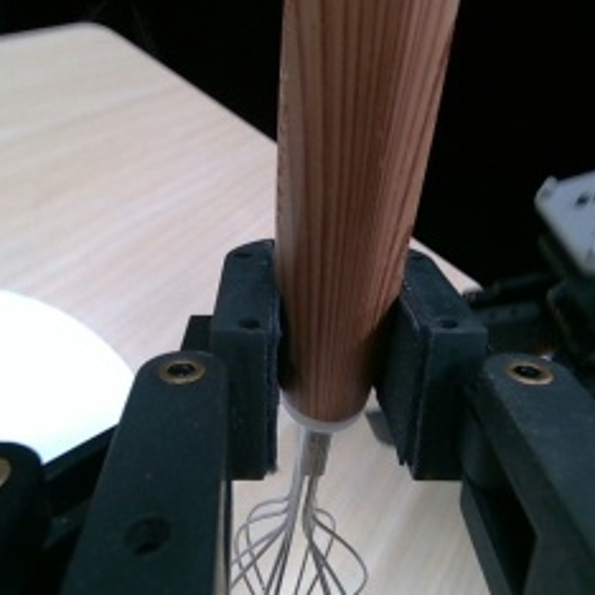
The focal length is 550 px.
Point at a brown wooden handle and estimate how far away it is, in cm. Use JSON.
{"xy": [362, 176], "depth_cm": 7.6}
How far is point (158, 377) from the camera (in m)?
0.07
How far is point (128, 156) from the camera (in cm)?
44.3
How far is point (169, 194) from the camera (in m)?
0.43
